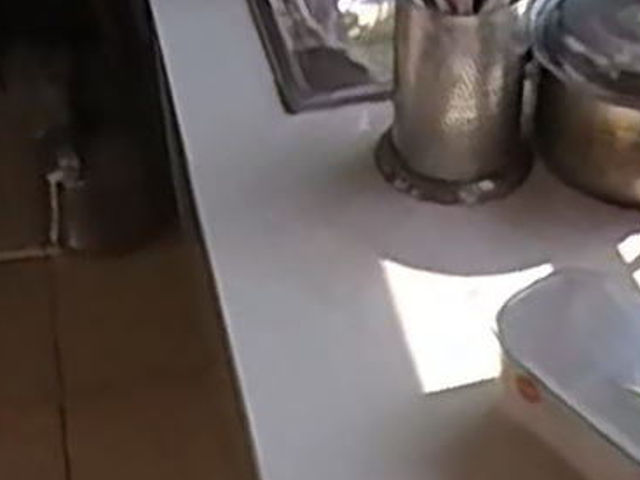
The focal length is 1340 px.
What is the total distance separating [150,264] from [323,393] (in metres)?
1.15

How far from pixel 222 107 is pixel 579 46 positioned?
0.30 meters

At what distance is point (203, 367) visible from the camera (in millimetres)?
1803

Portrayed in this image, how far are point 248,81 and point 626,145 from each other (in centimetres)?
33.2

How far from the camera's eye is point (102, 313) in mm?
1923

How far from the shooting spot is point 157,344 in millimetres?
1849

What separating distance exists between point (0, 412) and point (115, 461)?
0.660 feet

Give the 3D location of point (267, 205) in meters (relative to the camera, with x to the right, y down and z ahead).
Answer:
(-0.041, -0.027, 1.039)

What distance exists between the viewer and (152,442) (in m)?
1.82

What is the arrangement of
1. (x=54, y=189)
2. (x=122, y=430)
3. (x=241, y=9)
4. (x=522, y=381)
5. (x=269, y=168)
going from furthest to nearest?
(x=54, y=189) → (x=122, y=430) → (x=241, y=9) → (x=269, y=168) → (x=522, y=381)

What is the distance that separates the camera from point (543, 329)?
0.82 meters

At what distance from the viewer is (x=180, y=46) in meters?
1.16

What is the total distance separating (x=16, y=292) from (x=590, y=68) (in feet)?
3.84

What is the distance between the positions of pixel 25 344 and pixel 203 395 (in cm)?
29.0

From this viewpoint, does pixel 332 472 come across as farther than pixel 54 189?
No

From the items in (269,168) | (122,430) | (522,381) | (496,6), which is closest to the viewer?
(522,381)

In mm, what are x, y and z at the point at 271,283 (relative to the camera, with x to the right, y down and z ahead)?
(-34, 31, 941)

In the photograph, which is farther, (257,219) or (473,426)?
(257,219)

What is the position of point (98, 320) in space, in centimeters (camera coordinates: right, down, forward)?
(-31.5, 11.4, 190.8)

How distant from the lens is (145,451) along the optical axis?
1.82 meters

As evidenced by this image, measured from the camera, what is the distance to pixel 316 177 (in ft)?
3.48

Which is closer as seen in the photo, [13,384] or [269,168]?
[269,168]

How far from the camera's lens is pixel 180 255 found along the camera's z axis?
6.563ft
